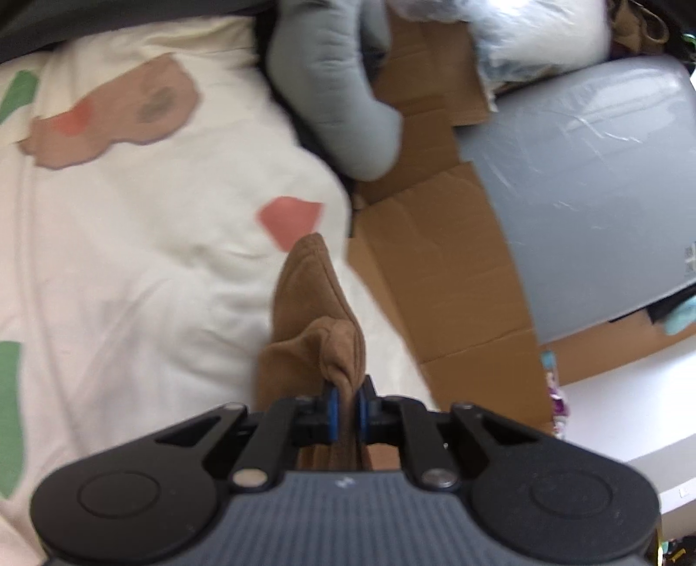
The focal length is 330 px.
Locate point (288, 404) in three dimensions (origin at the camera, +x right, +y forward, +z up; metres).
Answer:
(-0.017, 0.098, -0.032)

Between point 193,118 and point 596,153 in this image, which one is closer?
point 193,118

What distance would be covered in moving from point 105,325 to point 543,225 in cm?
56.9

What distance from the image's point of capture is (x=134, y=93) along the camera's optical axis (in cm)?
15.4

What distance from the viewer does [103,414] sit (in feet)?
0.38

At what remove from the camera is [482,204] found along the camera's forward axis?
1.485 ft

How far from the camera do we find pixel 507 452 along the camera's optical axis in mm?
61

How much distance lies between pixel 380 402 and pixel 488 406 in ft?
1.70

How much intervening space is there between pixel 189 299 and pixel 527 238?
502 mm

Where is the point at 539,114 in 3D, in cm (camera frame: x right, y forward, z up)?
(31.3, 36.9, 29.9)

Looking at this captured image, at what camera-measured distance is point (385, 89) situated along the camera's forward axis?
0.40 metres

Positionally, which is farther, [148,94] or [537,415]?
[537,415]

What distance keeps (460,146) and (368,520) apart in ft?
1.69

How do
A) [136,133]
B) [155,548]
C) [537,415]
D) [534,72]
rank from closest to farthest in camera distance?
[155,548], [136,133], [534,72], [537,415]

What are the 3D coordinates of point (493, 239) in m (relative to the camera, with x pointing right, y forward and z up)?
(0.242, 0.462, 0.101)

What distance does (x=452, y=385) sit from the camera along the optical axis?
0.55m

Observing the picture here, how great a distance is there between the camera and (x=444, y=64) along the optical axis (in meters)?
0.36

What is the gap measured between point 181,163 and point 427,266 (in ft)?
1.38

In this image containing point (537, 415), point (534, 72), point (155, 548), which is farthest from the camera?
point (537, 415)

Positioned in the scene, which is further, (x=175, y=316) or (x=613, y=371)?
(x=613, y=371)

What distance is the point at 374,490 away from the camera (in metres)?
0.05

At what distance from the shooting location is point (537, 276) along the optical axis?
0.47 m

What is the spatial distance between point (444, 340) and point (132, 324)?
493 mm
